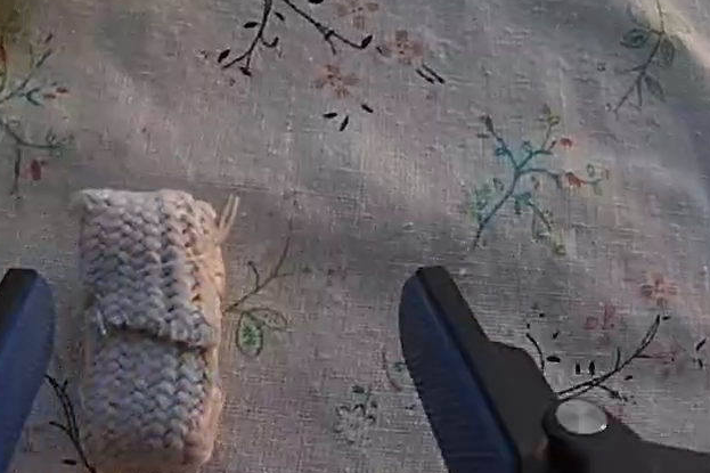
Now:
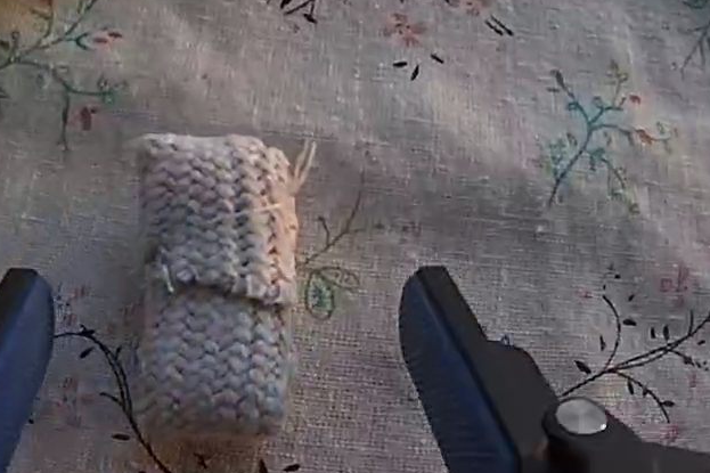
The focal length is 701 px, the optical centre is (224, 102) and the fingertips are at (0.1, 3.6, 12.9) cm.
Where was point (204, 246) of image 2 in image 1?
[133, 294]
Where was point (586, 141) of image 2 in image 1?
[512, 186]
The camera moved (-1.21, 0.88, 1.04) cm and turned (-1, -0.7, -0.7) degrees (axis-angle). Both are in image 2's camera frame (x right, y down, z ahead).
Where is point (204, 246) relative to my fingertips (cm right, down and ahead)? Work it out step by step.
Match in image 1: (133, 294)
Lens distortion: small
Corrected for the turn = (133, 294) rotated by (1, 0.7, 0.7) degrees = (140, 280)
Disparity in x = 140 - 204 = -64 px
Pixels from centre = 140 - 224 = -84 px
Depth = (focal length * move right - pixels from centre * move ahead) / disparity = (701 * (-1.21) - (-84) * 1.04) / (-64) = (-848.21 - (-87.36)) / (-64) = -760.85 / (-64) = 11.9 cm
Right of the camera = (x - centre x) * depth / focal length = (204 - 224) * 11.9 / 701 = -0.3 cm
Down from the camera = (y - centre y) * depth / focal length = (246 - 102) * 11.9 / 701 = 2.4 cm
From the fingertips = (right, down, depth) - fingertips = (-0.3, 2.4, 11.9) - (0.1, 3.6, 12.9) = (-0.4, -1.2, -1.0) cm
Between the fingers? maybe
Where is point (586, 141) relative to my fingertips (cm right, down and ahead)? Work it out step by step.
Match in image 1: (512, 186)
Lens distortion: too large to triangulate
Estimated depth ≈ 14.2 cm
Right of the camera ≈ 8.1 cm
Down from the camera ≈ 0.9 cm
From the fingertips = (right, down, depth) - fingertips = (8.1, 0.9, 14.2) - (0.1, 3.6, 12.9) = (8.0, -2.7, 1.3) cm
Between the fingers? no
